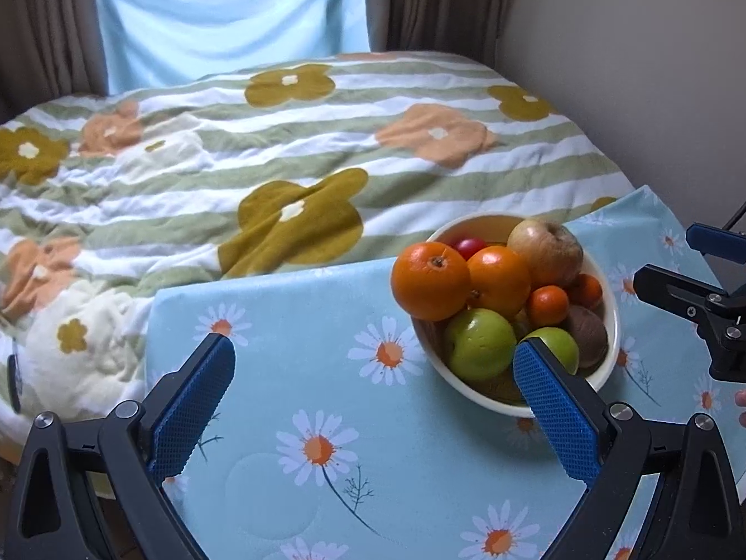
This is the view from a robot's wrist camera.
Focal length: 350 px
In this image, is the large orange at (429, 275) narrower than 2 centimetres? True or false?

false

How far is the bowl at (491, 228) located from the daisy-print cloth at (345, 489)? I need it in cm. Just the number.

26.5

The large orange at (429, 275) vs the bowl, which is nearer the lens?

large orange

